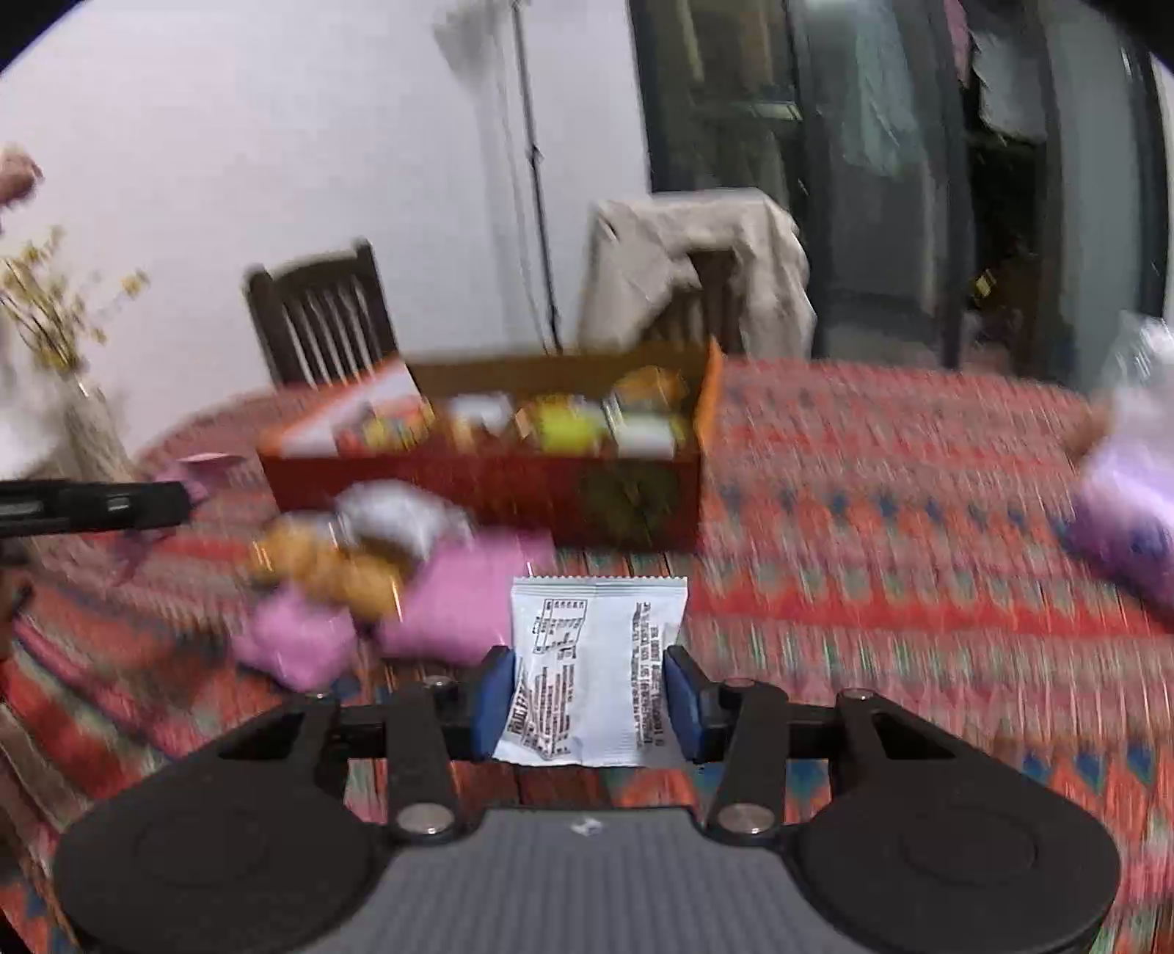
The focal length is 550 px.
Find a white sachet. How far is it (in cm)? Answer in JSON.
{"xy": [588, 641], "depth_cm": 14.0}
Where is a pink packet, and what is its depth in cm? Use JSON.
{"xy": [299, 641], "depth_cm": 25.2}
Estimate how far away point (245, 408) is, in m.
0.75
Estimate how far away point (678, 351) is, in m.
0.46
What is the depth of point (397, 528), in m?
0.27
